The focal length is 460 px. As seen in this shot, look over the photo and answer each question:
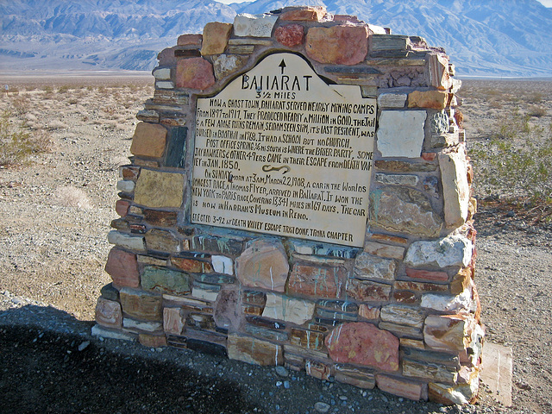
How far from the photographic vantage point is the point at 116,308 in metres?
3.55

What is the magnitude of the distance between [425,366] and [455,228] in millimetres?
857

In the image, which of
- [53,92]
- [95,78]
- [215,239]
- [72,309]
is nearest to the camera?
[215,239]

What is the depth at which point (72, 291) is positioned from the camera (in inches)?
174

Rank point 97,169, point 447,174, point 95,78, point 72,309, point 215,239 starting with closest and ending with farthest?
point 447,174 → point 215,239 → point 72,309 → point 97,169 → point 95,78

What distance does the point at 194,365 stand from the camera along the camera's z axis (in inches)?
129

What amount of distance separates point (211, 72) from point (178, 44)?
13.9 inches

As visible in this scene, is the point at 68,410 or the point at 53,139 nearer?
the point at 68,410

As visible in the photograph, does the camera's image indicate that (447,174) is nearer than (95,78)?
Yes

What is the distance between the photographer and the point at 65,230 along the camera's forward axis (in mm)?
5793

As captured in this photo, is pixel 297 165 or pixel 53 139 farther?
pixel 53 139

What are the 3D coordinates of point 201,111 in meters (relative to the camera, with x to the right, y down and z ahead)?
(-0.52, -0.67, 3.23)

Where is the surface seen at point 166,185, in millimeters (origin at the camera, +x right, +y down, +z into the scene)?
(-787, -151, 3309)

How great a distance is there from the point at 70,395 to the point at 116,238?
1.10m

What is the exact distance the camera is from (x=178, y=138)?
327 centimetres

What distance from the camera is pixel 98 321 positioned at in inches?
143

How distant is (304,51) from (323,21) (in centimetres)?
21

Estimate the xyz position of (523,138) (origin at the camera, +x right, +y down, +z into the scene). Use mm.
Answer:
(7288, -2022, 13641)

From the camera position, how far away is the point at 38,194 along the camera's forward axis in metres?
7.76

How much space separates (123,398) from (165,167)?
157 cm

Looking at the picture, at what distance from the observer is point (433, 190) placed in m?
2.69

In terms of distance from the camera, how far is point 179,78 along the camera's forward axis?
320cm

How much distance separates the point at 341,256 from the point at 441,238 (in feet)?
2.01
